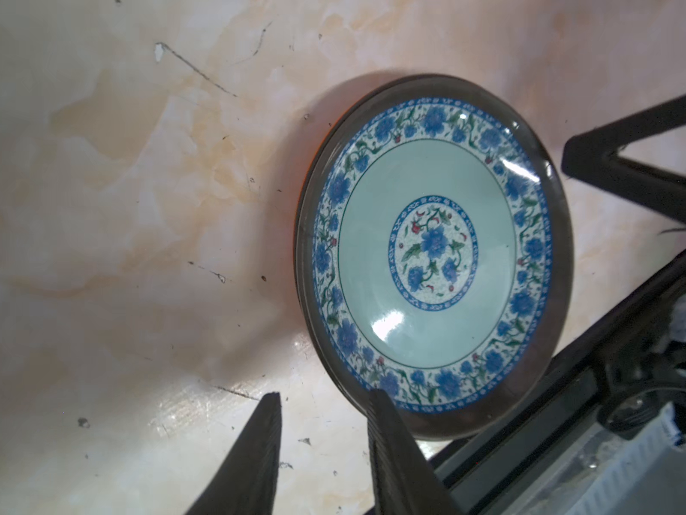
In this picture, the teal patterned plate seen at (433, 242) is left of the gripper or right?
Right
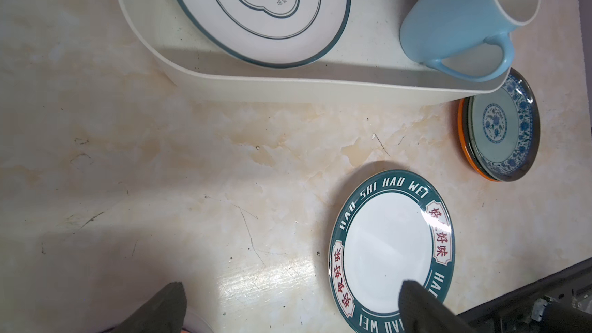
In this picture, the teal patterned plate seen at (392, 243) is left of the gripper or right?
Right
